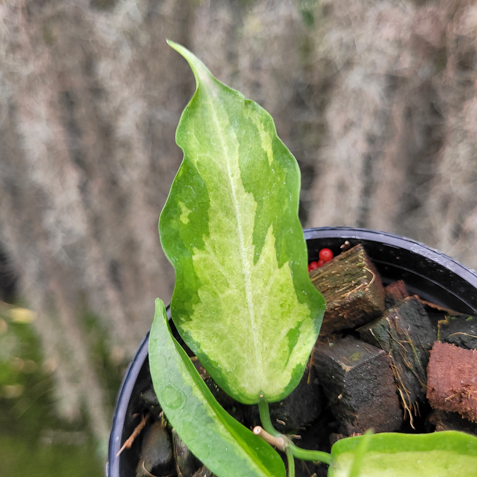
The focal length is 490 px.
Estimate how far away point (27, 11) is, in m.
0.145
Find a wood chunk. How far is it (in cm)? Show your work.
Location: (405, 348)
Edge pixels: (397, 304), (412, 424)
Size in pixels = √((412 - 397)² + (424 - 304)²) = 121 px
Actual size ≈ 2.7 cm
Distance = focal length × actual size / size in pixels = 490 × 2.7 / 121 = 10.9 cm
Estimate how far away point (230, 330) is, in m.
0.096
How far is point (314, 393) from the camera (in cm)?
11.2
